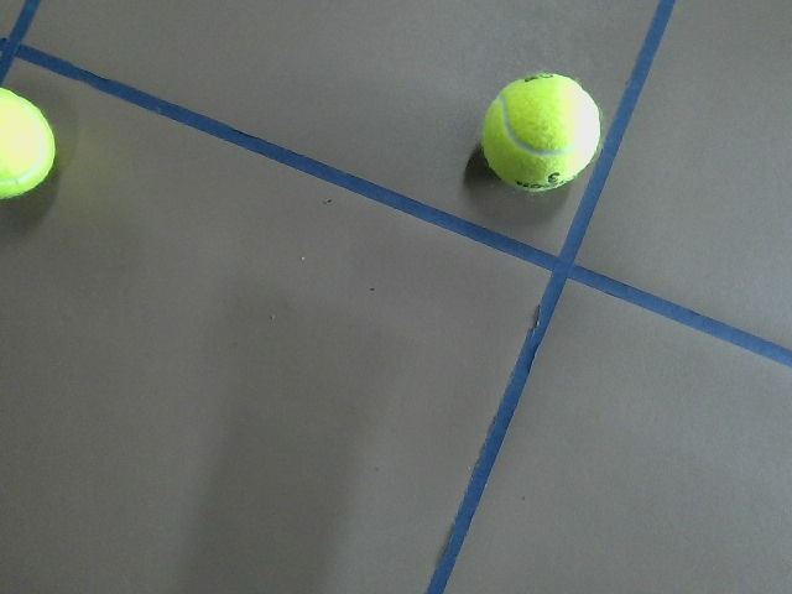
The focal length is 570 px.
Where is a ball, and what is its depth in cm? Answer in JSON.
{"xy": [540, 139], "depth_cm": 31.6}
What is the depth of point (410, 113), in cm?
38.2
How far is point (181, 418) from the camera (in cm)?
37.0
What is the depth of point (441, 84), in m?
0.383
